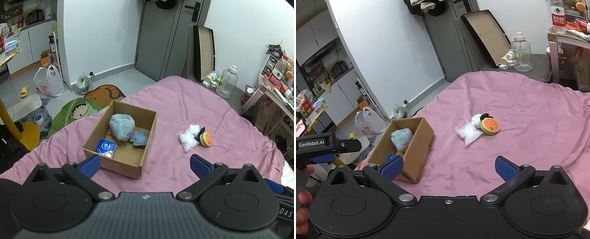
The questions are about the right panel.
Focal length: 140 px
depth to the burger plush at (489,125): 410mm
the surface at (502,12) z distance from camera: 797mm
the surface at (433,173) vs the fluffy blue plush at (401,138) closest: The surface at (433,173)
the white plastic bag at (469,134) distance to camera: 438mm
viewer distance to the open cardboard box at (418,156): 410mm
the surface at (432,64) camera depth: 1716mm
